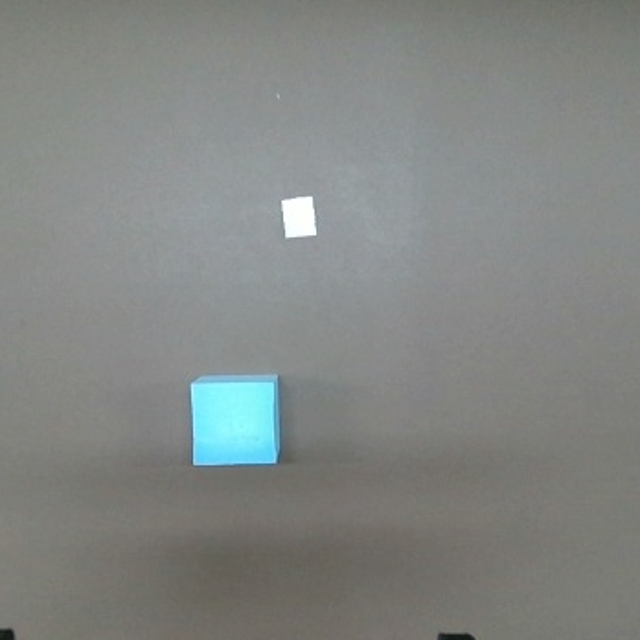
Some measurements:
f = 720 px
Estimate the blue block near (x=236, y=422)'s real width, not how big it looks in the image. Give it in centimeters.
6.3 cm.

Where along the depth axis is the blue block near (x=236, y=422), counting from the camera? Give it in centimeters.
51.0 cm.

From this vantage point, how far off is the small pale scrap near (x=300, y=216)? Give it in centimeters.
55.4 cm.

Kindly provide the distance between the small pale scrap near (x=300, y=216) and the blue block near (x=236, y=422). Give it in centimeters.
17.0 cm.

